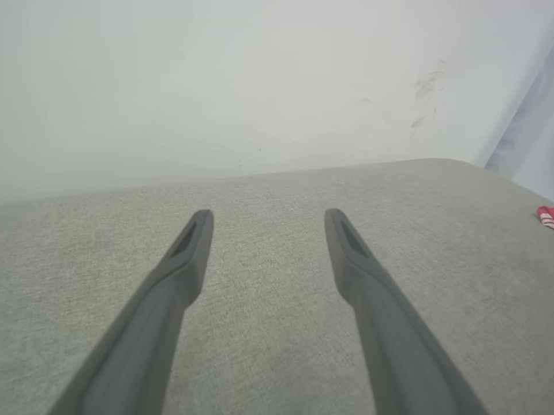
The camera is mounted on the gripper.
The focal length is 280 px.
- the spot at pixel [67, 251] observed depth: 21.1 cm
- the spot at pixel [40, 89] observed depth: 33.7 cm
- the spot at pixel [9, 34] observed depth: 29.7 cm
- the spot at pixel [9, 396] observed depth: 12.8 cm
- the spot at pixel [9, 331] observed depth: 15.4 cm
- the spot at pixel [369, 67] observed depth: 55.1 cm
